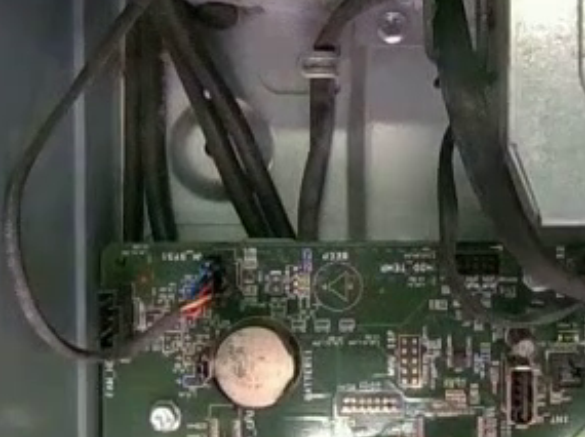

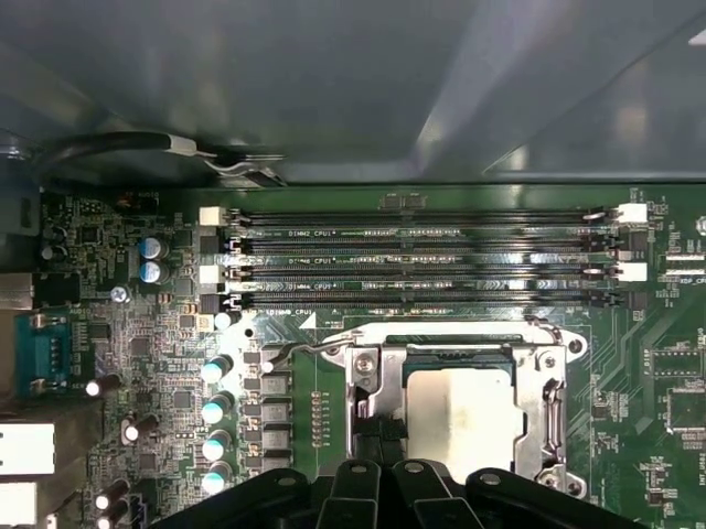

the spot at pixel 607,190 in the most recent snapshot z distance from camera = 6.7 inches.
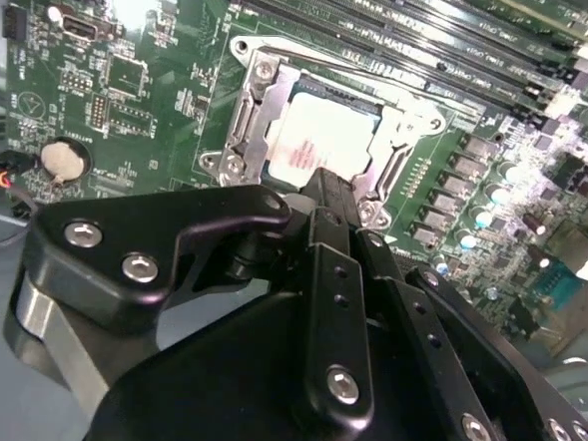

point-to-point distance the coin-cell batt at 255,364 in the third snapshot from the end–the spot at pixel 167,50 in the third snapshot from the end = 3.3 inches.
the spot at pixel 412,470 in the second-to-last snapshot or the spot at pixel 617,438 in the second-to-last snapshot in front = The spot at pixel 412,470 in the second-to-last snapshot.
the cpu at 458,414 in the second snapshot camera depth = 6.4 inches.
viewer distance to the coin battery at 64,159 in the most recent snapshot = 7.5 inches.
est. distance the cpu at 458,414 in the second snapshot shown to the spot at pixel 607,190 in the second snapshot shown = 4.1 inches.
